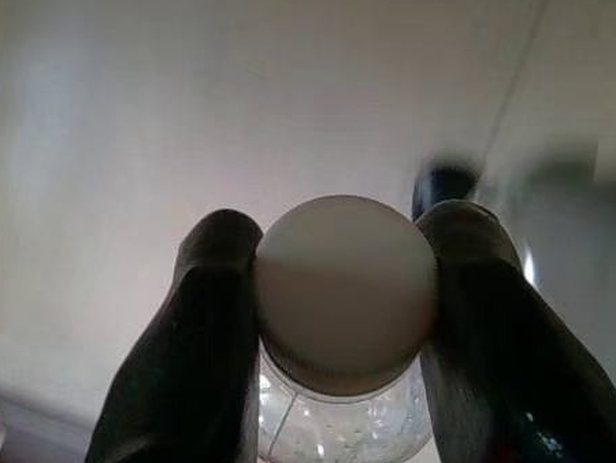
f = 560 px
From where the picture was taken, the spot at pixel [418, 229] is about 8.8 cm away.
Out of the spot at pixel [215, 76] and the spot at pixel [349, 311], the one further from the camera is the spot at pixel [215, 76].
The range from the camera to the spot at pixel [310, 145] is 60.4 cm.
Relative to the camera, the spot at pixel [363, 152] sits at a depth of 59.8 cm.
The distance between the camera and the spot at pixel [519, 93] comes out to 56.2 cm.
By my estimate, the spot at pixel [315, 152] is 60.5 cm from the camera.
